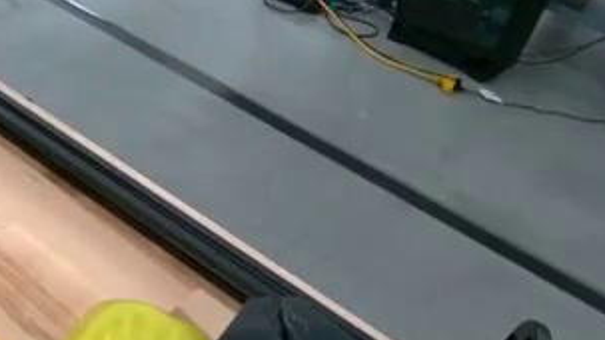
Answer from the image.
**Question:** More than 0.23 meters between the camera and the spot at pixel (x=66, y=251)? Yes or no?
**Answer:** Yes.

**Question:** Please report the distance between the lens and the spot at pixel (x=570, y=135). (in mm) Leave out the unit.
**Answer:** 2607

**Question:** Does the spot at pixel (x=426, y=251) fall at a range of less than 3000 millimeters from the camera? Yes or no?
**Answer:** Yes.

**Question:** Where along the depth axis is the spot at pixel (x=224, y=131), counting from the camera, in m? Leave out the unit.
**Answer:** 2.016

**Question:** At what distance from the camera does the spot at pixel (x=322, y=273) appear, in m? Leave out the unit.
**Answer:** 1.653

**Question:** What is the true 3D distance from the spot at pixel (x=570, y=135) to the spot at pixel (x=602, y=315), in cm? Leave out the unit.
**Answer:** 95.4

